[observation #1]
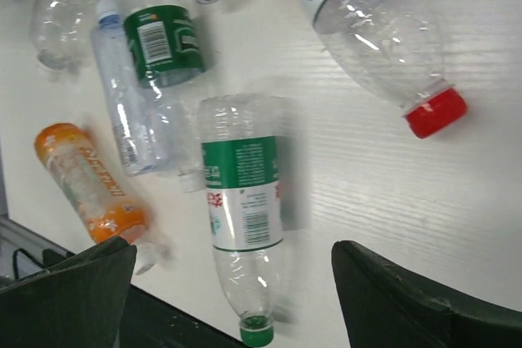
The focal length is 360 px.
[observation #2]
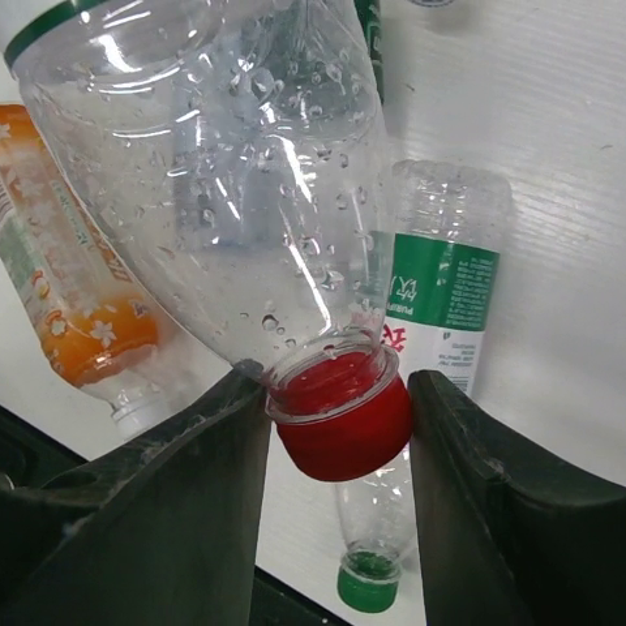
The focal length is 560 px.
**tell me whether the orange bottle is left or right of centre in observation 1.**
left

